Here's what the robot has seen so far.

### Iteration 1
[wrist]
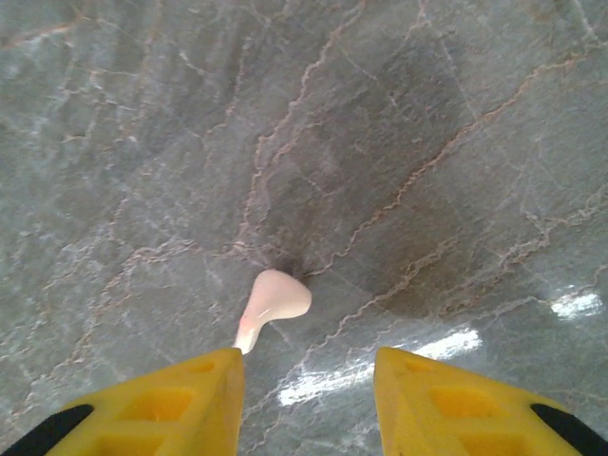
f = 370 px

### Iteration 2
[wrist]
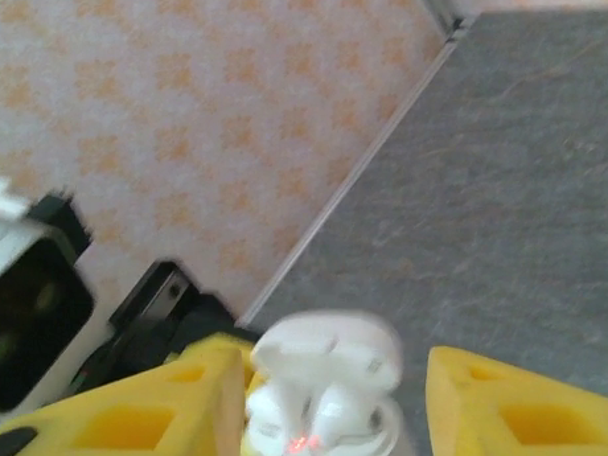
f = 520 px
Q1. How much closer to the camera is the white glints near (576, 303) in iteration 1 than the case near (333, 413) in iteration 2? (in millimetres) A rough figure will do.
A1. 39 mm

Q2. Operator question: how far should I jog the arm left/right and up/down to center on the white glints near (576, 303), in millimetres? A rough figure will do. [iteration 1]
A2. 67 mm right, 14 mm up

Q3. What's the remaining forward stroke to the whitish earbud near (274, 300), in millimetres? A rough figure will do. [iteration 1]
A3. about 12 mm

